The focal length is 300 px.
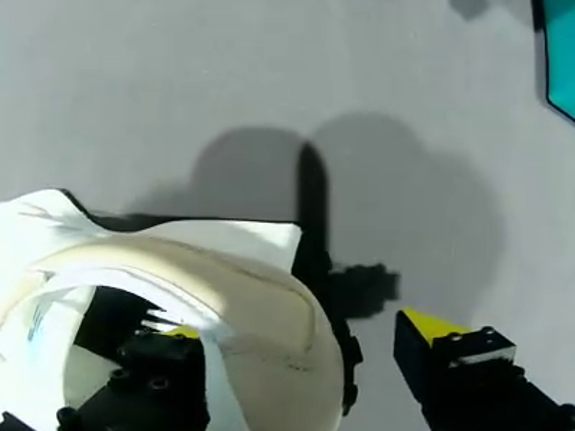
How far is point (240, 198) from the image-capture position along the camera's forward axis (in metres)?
0.16

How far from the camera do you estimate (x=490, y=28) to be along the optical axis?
14.5cm

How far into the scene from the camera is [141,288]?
0.239 feet

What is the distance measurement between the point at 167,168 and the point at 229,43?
0.258 feet

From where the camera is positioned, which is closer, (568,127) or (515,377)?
(515,377)

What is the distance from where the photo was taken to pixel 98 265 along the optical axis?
0.07 meters

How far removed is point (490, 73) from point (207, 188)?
0.19 m

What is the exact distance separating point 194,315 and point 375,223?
4.44 inches

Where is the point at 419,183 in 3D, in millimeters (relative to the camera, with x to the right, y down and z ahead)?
(71, -17, 154)

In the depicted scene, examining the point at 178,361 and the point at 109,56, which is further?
the point at 109,56

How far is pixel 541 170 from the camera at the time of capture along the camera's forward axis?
0.492ft

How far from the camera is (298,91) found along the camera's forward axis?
0.15 meters

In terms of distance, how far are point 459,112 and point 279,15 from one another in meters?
0.12

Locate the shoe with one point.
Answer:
[237, 290]

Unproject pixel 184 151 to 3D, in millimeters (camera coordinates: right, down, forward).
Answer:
(-56, -34, 157)

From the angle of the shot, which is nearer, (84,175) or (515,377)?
(515,377)

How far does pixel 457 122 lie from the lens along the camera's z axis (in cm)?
15.1

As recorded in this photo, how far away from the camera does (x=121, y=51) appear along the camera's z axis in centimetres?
15.4
